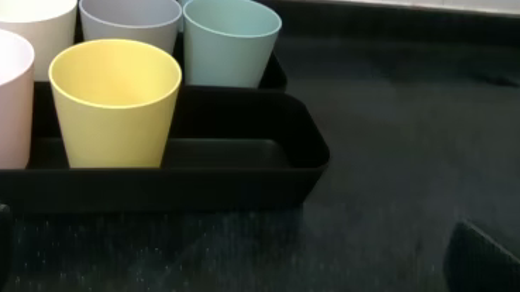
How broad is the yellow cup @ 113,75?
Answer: About 6.4 centimetres
